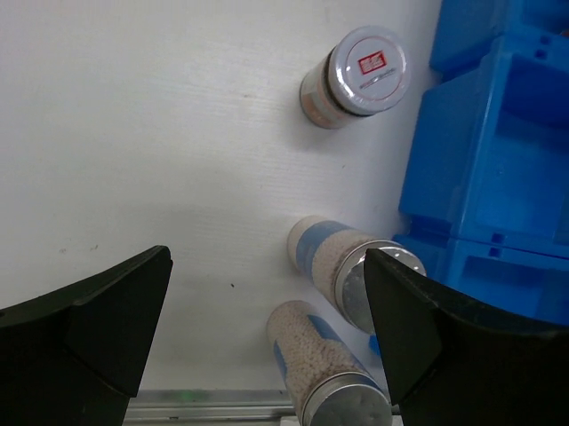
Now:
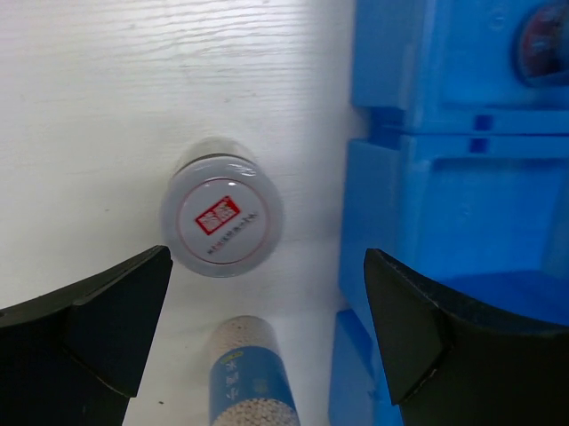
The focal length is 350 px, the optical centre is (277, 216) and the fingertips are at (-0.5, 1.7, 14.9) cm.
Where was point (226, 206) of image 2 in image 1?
[378, 57]
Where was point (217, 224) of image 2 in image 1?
[370, 67]
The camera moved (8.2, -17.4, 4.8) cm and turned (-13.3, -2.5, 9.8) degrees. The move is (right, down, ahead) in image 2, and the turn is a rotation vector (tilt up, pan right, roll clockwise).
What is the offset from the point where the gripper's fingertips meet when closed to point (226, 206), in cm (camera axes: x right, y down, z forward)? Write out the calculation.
In image 1: (378, 57)
Lens distortion: small
Without the rotation = (378, 57) rotated by (13.3, 2.5, -9.8) degrees = (371, -78)
Parallax in y = -78 - 206 = -284 px
Pixels from centre = -78 - 216 = -294 px
Depth = (focal length * move down - pixels from centre * move ahead) / parallax = (350 * (-17.4) - (-294) * 4.8) / (-284) = (-6090 - (-1411.2)) / (-284) = -4678.8 / (-284) = 16.5 cm
Right of the camera = (x - centre x) * depth / focal length = (226 - 277) * 16.5 / 350 = -2.4 cm
Down from the camera = (y - centre y) * depth / focal length = (206 - 216) * 16.5 / 350 = -0.5 cm
From the fingertips = (right, down, depth) - fingertips = (-2.4, -0.5, 16.5) - (-0.5, 1.7, 14.9) = (-1.9, -2.2, 1.6) cm
Between the fingers? no
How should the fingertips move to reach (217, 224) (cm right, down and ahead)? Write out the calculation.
In image 1: (370, 67)
Lens distortion: small
Without the rotation = (370, 67) rotated by (13.3, 2.5, -9.8) degrees = (363, -63)
Parallax in y = -63 - 224 = -287 px
Pixels from centre = -63 - 216 = -279 px
Depth = (focal length * move down - pixels from centre * move ahead) / parallax = (350 * (-17.4) - (-279) * 4.8) / (-287) = (-6090 - (-1339.2)) / (-287) = -4750.8 / (-287) = 16.6 cm
Right of the camera = (x - centre x) * depth / focal length = (217 - 277) * 16.6 / 350 = -2.8 cm
Down from the camera = (y - centre y) * depth / focal length = (224 - 216) * 16.6 / 350 = 0.4 cm
From the fingertips = (right, down, depth) - fingertips = (-2.8, 0.4, 16.6) - (-0.5, 1.7, 14.9) = (-2.3, -1.3, 1.7) cm
Between the fingers? no
